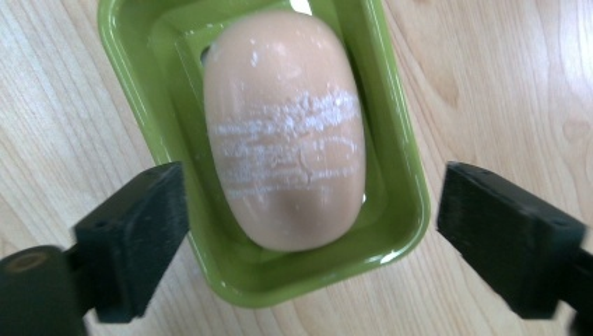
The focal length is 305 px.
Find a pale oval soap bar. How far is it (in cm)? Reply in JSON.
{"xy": [284, 126], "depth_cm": 10.4}
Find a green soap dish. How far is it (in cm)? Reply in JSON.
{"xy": [402, 174], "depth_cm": 12.0}
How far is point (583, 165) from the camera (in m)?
0.16
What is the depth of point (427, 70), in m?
0.14
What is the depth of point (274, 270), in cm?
12.4
